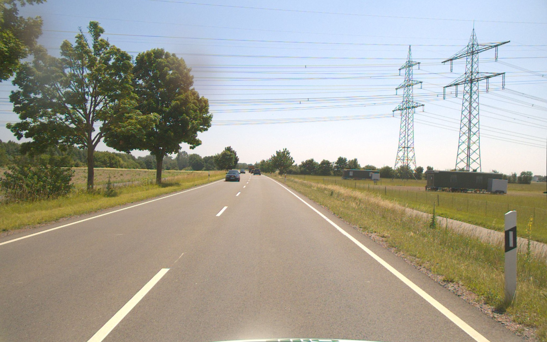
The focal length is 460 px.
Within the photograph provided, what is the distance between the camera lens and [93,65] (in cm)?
2199

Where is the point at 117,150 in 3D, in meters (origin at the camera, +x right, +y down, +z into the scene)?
(-14.39, -1.53, 41.35)

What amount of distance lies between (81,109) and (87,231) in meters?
13.3

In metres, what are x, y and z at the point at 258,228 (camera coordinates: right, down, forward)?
(-0.51, 1.49, 11.85)

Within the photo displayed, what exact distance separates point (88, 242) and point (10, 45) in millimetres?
5305

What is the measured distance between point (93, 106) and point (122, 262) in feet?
63.6

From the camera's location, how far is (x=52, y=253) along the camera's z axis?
8.04 m

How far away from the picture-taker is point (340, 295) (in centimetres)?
566

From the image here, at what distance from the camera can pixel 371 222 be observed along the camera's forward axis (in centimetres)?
1369

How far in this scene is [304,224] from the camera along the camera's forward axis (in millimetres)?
12975

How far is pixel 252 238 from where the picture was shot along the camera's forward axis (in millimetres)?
10201

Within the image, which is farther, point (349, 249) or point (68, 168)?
point (68, 168)

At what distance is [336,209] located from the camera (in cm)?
1811

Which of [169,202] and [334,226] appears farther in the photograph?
[169,202]

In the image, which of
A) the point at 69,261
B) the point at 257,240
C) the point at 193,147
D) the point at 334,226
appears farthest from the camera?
the point at 193,147

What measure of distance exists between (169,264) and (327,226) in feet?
19.6

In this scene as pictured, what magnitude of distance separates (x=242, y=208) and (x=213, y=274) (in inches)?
441

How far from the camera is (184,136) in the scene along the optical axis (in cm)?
3806

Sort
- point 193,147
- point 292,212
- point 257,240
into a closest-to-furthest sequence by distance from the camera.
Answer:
1. point 257,240
2. point 292,212
3. point 193,147

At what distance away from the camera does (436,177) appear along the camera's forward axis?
257ft

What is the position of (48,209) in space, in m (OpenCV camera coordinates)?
(-8.09, 1.40, 16.18)

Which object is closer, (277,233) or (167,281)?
(167,281)

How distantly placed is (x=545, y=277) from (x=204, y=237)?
656 cm
